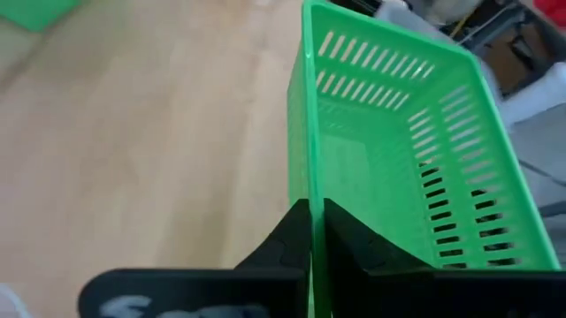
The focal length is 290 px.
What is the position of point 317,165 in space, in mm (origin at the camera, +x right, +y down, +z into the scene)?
(12, 1, 103)

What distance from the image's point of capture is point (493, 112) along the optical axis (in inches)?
6.29

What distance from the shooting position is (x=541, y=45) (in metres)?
2.730

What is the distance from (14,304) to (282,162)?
0.219 meters

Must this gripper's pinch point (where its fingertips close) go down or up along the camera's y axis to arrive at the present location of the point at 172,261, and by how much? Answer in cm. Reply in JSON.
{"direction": "down", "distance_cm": 5.5}

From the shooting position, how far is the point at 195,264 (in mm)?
217

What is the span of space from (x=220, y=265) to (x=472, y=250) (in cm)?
17.1

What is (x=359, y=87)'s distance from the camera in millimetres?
199

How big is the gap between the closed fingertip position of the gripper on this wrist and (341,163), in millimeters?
87

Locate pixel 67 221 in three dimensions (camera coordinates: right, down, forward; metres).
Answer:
(-0.147, 0.041, 0.193)

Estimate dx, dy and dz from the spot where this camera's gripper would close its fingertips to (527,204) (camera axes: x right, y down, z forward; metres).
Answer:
(0.107, 0.002, 0.028)

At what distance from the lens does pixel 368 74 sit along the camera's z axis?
19.1cm

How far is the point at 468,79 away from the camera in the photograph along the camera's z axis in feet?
0.577

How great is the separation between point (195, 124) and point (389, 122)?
173mm

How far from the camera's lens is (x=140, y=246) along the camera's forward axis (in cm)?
20.5

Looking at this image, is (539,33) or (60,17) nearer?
(60,17)

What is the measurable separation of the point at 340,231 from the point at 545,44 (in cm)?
377.7

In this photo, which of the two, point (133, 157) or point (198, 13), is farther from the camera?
point (198, 13)

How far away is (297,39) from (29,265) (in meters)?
0.382

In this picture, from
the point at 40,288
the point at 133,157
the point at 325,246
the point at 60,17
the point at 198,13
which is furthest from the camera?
the point at 198,13

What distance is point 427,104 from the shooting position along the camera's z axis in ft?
0.660

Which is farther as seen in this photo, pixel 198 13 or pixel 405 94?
pixel 198 13

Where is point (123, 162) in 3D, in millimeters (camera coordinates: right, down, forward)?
(-128, 1, 227)

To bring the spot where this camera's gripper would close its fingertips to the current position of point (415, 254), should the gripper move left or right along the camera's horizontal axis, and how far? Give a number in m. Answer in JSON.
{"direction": "right", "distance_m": 0.070}

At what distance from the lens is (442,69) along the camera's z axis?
0.187 m

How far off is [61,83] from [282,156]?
20.2 centimetres

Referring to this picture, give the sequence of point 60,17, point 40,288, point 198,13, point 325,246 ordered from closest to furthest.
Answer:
point 325,246, point 40,288, point 60,17, point 198,13
